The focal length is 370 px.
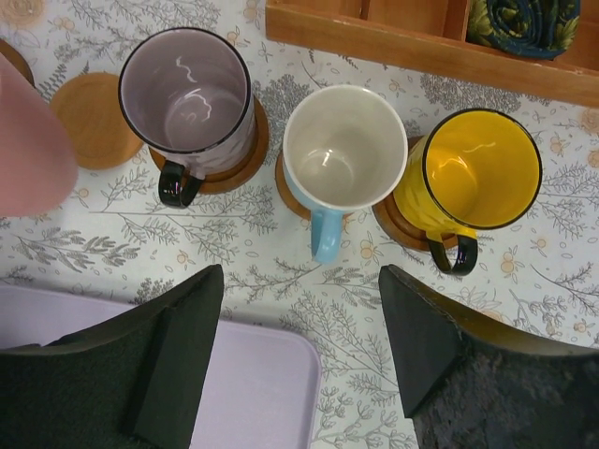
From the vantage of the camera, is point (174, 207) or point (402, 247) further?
point (402, 247)

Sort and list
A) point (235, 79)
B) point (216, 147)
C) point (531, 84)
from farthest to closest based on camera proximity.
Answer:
point (531, 84)
point (235, 79)
point (216, 147)

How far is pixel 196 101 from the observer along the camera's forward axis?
0.32 metres

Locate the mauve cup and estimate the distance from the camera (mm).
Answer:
[185, 92], 315 mm

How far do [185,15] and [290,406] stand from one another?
378mm

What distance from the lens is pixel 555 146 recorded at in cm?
36.3

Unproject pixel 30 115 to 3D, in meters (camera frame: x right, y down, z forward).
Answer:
(-0.135, -0.056, 0.179)

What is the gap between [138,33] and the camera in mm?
343

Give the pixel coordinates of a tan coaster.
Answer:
[94, 121]

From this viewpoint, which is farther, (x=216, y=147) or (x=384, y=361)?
(x=384, y=361)

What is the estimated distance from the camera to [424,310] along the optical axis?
3.81 inches

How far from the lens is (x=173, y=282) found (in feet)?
1.08

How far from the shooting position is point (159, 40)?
0.25 meters

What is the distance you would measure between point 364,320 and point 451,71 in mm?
250

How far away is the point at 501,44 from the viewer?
0.31m

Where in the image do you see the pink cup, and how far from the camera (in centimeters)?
(33, 140), 18.4 centimeters

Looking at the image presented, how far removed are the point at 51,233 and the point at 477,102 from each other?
421 millimetres

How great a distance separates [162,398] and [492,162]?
305mm

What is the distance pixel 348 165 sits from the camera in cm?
33.6

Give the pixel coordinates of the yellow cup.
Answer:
[477, 168]

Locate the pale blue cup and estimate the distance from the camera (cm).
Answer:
(342, 151), 32.9 cm

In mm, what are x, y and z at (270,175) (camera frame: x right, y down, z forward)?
(-30, -50, 341)
